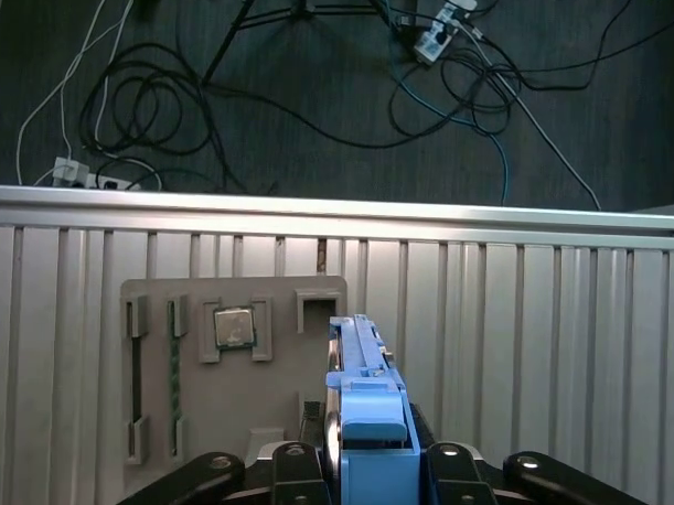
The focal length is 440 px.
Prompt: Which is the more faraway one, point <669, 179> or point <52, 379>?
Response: Point <669, 179>

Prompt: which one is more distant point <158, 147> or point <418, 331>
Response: Point <158, 147>

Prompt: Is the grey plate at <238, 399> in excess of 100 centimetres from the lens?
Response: No

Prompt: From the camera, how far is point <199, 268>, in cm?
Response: 41.2 centimetres

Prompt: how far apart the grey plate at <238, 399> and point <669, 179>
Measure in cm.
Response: 155.2 centimetres

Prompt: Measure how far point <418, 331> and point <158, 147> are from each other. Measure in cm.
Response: 107.5 centimetres

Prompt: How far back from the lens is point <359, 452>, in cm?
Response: 11.2 centimetres

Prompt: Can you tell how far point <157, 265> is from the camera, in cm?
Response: 40.8 centimetres

